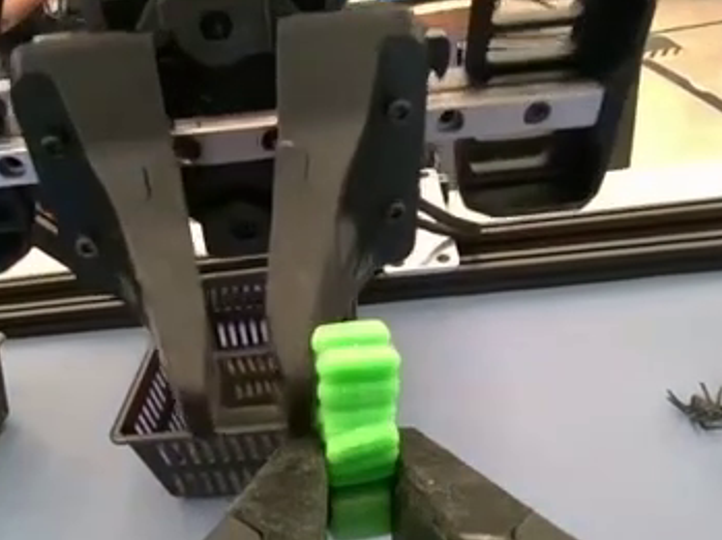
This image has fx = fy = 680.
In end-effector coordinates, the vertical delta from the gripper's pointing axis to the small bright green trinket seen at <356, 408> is 1.4 centimeters up.
